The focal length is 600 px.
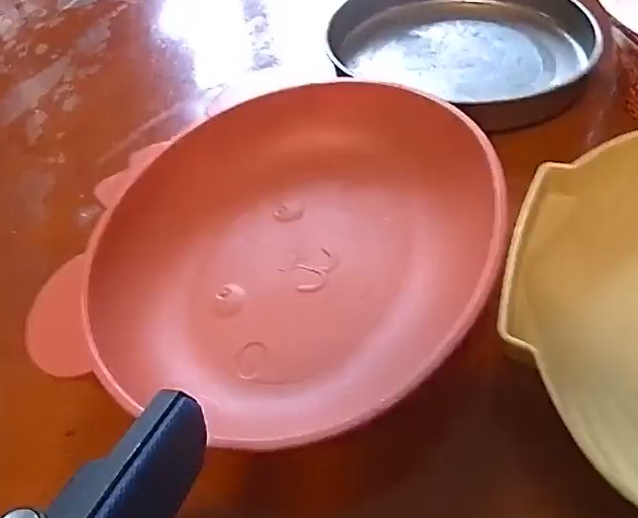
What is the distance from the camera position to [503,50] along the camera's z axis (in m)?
0.28

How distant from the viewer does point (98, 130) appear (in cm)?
29.2

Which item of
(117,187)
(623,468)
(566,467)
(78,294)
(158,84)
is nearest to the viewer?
(623,468)

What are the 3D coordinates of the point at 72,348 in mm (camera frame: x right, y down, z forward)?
(-92, 33, 205)

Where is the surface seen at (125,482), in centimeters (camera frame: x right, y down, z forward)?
(-3.2, 3.5, 8.7)

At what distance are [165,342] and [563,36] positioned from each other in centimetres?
24.8

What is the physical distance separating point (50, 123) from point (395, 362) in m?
0.25

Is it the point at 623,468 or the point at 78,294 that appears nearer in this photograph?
the point at 623,468

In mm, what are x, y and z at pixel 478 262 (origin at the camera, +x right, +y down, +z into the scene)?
(47, 1, 172)

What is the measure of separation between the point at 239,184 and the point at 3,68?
0.26 metres

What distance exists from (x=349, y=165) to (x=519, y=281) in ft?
0.29

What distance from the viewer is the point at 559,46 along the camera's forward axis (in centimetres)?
27.8

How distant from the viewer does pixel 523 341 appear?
0.15m

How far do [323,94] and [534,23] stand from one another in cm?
14.6

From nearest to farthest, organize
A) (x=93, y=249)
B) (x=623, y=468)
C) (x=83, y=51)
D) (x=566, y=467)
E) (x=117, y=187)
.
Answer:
(x=623, y=468) → (x=566, y=467) → (x=93, y=249) → (x=117, y=187) → (x=83, y=51)

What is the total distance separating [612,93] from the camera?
9.96 inches

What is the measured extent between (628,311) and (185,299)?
150 millimetres

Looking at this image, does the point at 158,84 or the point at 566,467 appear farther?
the point at 158,84

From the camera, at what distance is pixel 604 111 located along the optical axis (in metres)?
0.24

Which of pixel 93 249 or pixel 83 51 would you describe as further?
pixel 83 51

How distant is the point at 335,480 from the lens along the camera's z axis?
0.532 feet

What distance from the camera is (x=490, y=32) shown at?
297 mm

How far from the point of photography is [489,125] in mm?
236
